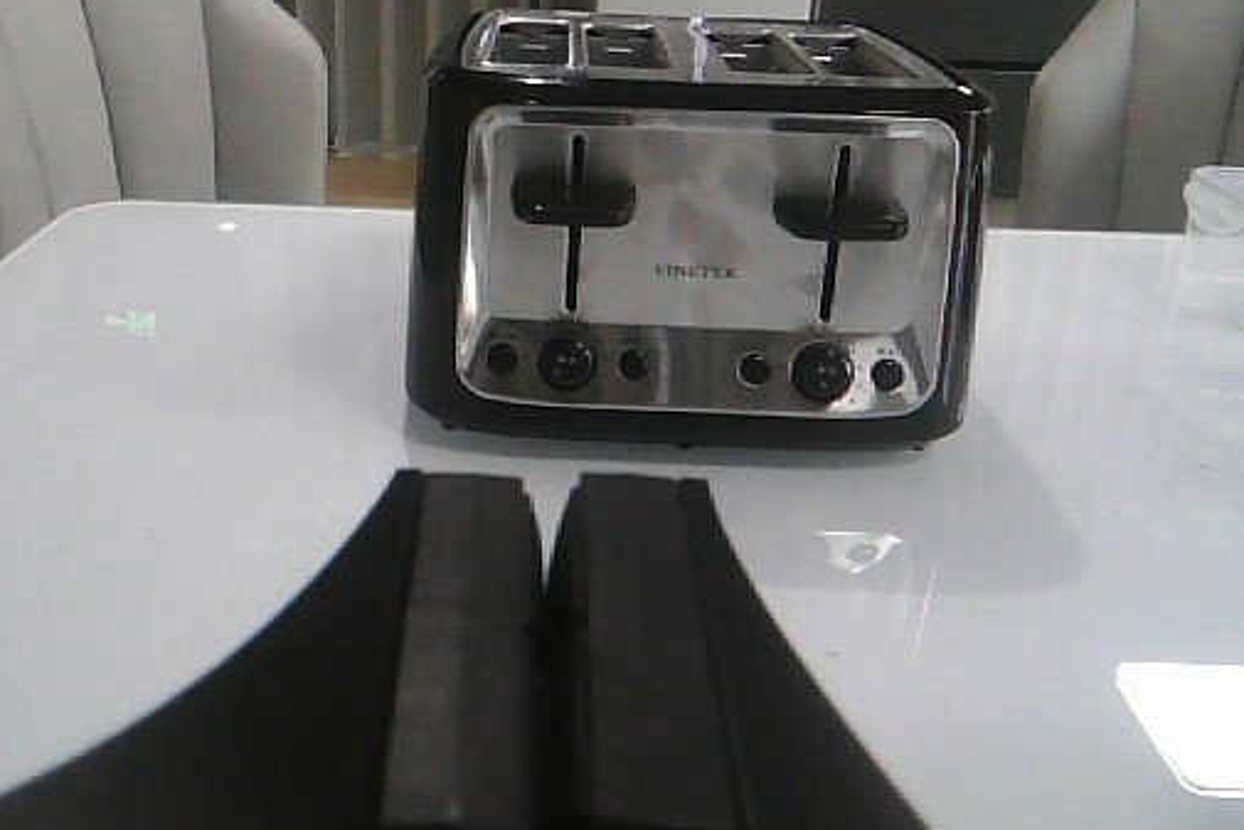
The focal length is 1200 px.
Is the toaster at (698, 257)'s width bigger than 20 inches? no
